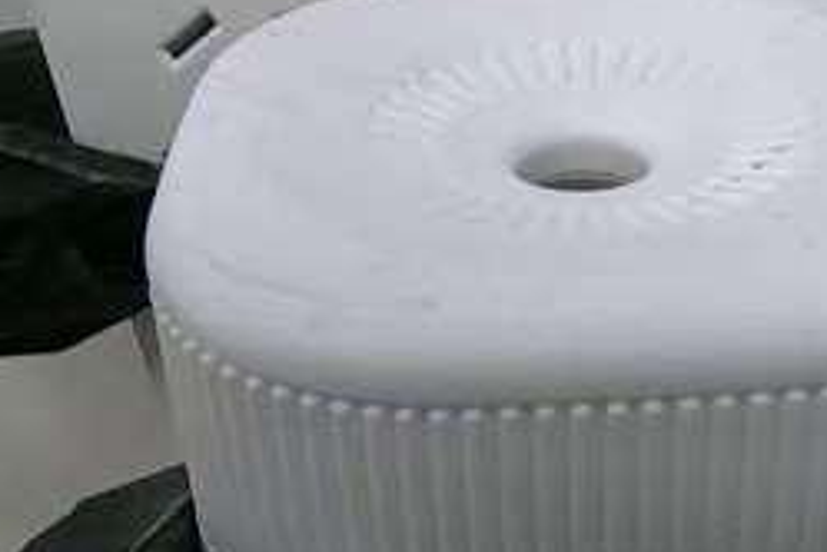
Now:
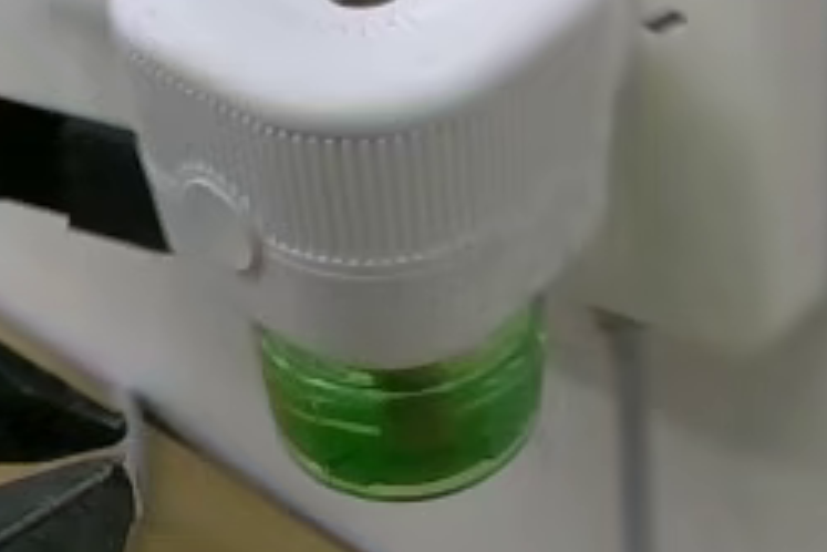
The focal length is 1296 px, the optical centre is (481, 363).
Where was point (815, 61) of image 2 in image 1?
hidden
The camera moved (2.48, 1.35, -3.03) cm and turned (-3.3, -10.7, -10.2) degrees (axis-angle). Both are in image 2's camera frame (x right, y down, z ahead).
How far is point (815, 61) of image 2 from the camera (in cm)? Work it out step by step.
Same point in image 1: hidden, so can't triangulate
Estimated depth ~ 20.4 cm
